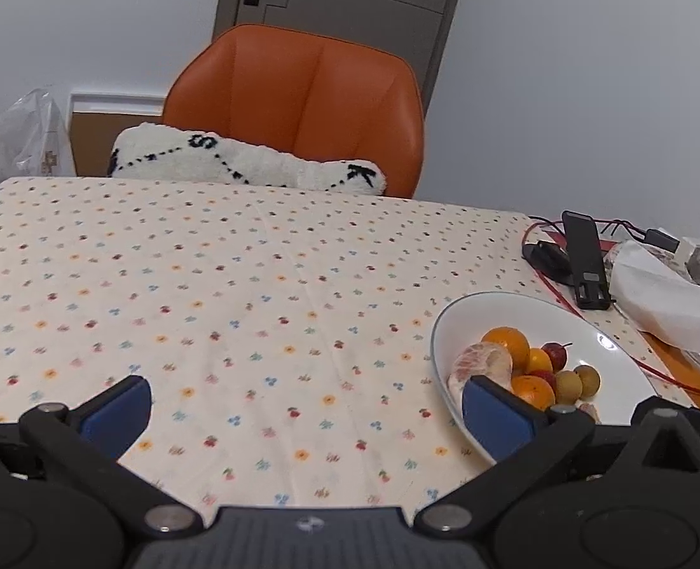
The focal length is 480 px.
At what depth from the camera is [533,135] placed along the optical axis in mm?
1282

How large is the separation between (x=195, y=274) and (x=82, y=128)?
1383 millimetres

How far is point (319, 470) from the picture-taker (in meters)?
0.25

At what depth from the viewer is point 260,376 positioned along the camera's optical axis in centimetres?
29.8

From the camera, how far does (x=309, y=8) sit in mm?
1462

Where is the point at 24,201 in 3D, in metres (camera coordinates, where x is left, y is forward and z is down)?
(0.324, 0.388, -0.081)

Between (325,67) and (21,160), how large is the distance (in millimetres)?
1078

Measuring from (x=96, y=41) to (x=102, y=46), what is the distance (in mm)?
29

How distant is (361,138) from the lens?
81.2 centimetres

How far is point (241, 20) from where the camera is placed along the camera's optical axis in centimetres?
141.5

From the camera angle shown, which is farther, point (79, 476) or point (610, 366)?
point (610, 366)

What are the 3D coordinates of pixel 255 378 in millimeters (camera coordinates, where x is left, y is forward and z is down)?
(60, 296, 61)

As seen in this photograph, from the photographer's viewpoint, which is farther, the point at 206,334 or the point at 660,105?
the point at 660,105

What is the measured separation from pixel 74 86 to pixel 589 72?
1640 mm

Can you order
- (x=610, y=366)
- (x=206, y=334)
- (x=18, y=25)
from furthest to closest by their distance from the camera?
(x=18, y=25) → (x=610, y=366) → (x=206, y=334)

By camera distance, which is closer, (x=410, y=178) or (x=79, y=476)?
(x=79, y=476)

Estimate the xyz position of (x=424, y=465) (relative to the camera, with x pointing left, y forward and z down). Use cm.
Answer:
(-4.6, 27.0, 10.9)

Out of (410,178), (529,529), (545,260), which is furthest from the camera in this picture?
(410,178)

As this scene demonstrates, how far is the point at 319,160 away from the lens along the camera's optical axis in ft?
2.77

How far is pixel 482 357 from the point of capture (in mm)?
308

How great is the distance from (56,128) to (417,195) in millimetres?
1378

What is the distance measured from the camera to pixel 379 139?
79.1cm

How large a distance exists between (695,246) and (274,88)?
79.1 cm
